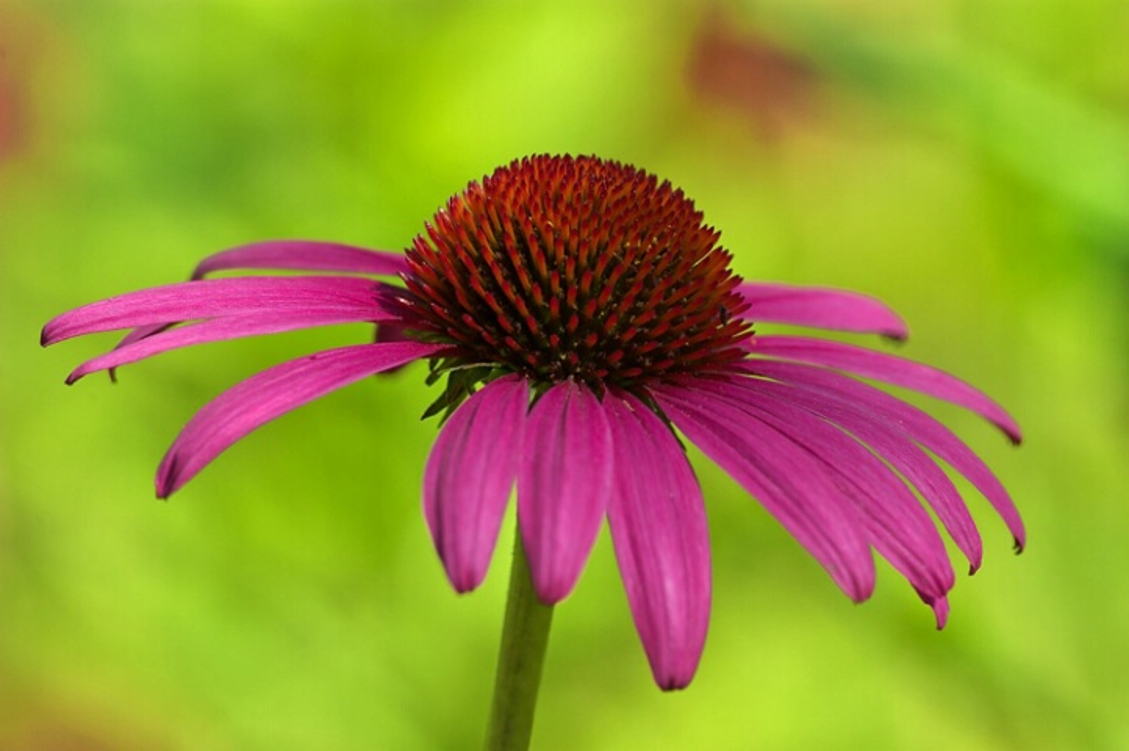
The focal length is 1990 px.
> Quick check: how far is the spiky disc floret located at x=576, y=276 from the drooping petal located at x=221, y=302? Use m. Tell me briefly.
Straight line: 0.035 meters.
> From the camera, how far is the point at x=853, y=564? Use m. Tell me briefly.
About 0.160 meters from the camera.
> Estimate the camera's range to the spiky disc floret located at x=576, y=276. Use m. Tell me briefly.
About 0.195 meters.
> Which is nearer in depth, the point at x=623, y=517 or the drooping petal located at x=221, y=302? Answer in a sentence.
The point at x=623, y=517 is closest.
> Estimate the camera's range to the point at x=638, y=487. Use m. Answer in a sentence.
It's roughly 0.164 meters from the lens.
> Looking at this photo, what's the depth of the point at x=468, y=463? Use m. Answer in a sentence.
I'd estimate 0.159 meters.
